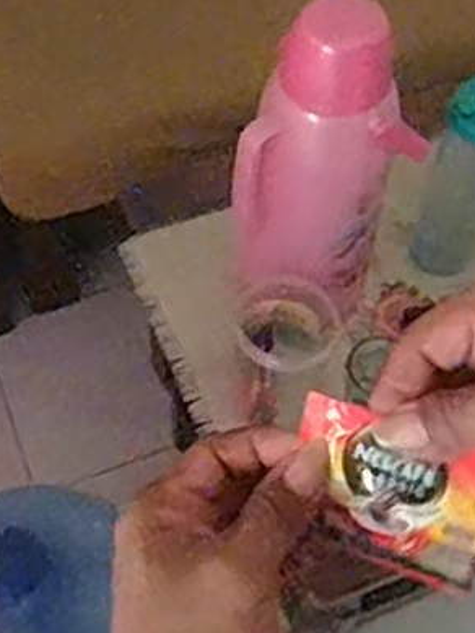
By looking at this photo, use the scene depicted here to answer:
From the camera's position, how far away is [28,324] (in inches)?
60.13

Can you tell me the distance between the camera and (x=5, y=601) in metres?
1.031

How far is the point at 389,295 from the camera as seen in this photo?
1.066 m

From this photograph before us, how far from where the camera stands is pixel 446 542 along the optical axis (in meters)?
0.372

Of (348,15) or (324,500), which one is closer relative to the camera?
(324,500)

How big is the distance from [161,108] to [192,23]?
144mm

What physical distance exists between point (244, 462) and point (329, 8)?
1.603 feet

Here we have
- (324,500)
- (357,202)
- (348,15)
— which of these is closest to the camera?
(324,500)

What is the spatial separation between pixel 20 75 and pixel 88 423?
555 millimetres

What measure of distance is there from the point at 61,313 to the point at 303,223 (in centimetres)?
73.1

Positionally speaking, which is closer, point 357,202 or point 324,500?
point 324,500

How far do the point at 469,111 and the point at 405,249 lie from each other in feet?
0.695

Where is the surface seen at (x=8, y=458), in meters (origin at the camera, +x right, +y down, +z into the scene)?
(-0.354, 0.218, 1.514)

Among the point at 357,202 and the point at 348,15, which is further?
the point at 357,202

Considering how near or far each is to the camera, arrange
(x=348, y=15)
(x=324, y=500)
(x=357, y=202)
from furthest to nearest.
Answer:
(x=357, y=202), (x=348, y=15), (x=324, y=500)

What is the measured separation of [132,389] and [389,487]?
1.224 m

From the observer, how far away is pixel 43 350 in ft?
5.062

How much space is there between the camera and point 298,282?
930 mm

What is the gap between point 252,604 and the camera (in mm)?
340

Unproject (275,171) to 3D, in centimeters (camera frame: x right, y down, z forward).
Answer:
(3.4, -13.1, 87.9)

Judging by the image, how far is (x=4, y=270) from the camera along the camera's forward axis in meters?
1.498

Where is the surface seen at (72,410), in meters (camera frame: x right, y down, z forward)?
(-0.262, 0.148, 1.555)

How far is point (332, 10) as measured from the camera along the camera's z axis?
76.7 cm
